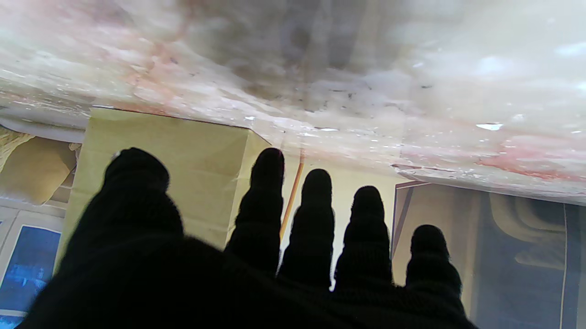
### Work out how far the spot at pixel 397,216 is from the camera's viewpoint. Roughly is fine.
0.66 meters

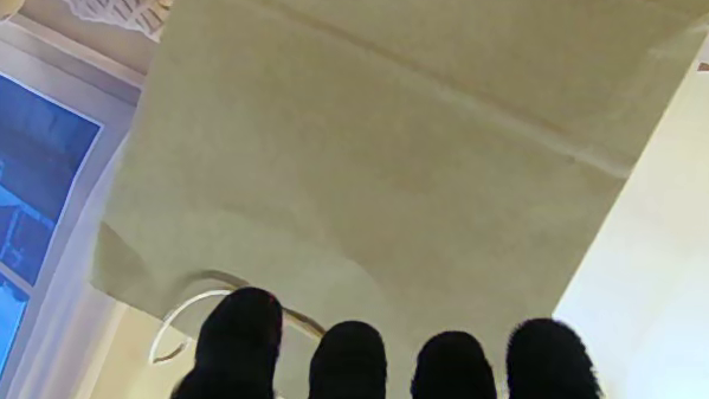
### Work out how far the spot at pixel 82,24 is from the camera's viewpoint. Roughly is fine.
0.78 meters

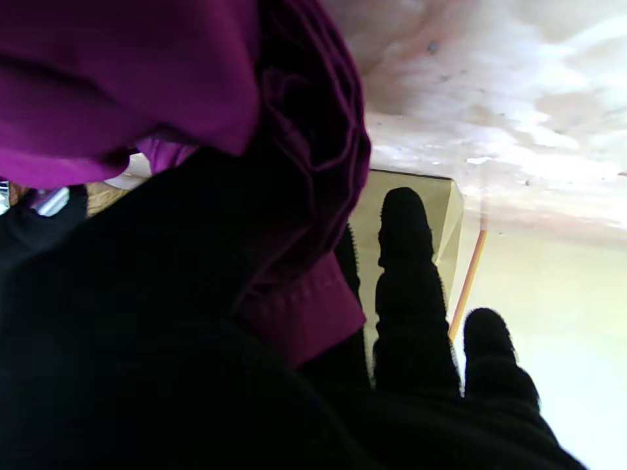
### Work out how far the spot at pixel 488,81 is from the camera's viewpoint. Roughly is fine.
0.11 meters

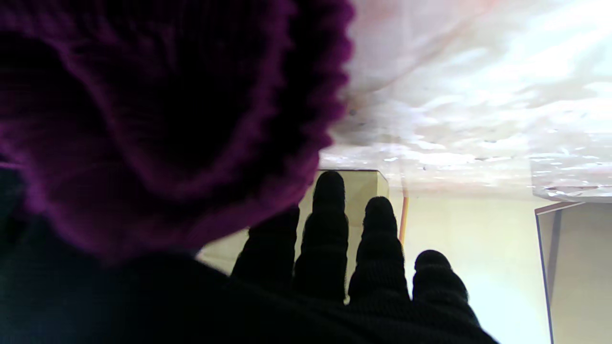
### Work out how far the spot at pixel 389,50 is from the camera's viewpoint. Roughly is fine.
0.08 meters

